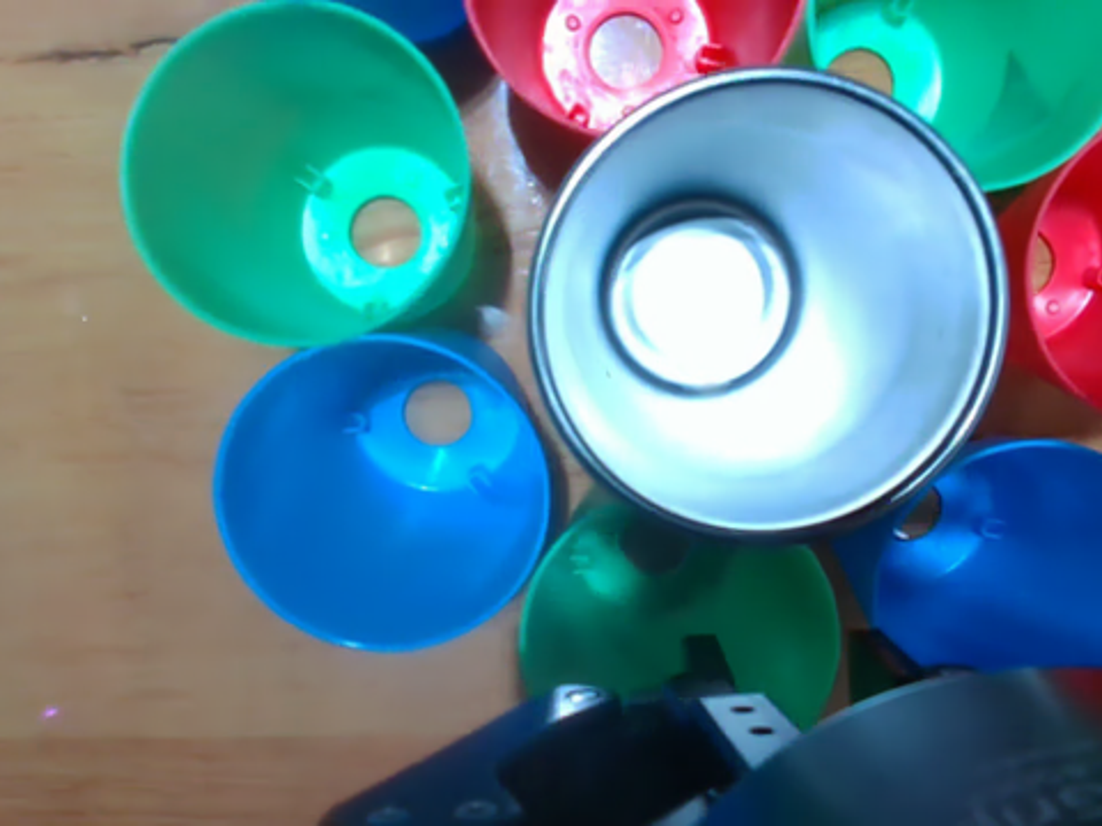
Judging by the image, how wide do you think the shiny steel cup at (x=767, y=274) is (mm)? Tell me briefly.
Close to 91 mm.
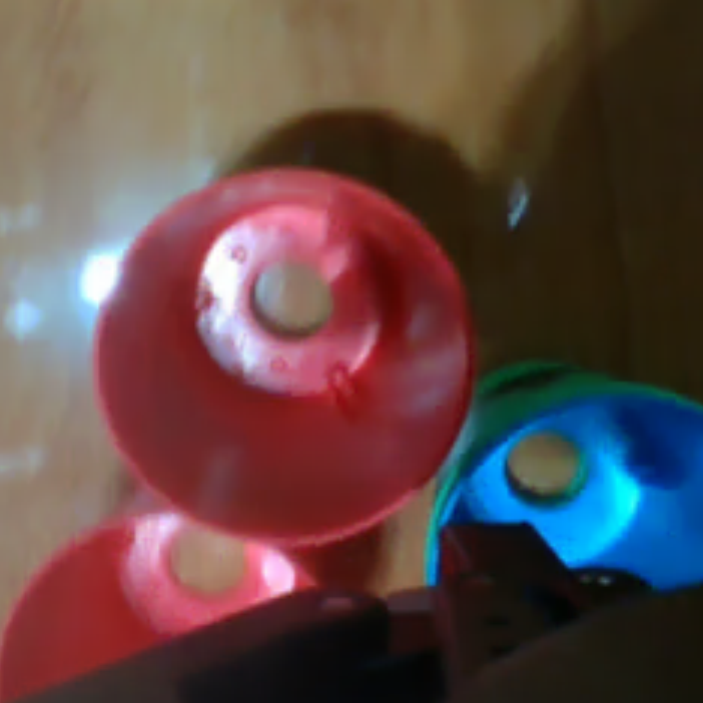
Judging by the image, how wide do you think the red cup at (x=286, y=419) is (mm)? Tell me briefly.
Close to 77 mm.
